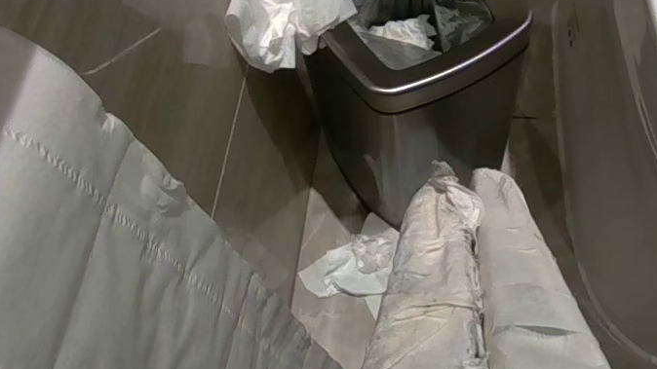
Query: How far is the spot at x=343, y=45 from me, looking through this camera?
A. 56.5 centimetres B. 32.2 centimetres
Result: A. 56.5 centimetres
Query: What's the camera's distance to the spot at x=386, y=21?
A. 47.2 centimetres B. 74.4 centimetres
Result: B. 74.4 centimetres
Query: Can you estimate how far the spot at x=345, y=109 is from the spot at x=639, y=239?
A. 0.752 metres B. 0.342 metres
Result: B. 0.342 metres
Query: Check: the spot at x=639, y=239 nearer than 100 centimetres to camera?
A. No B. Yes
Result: B. Yes
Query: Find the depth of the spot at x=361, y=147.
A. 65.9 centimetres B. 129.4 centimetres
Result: A. 65.9 centimetres
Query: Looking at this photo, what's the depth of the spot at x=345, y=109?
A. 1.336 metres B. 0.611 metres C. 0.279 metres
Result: B. 0.611 metres
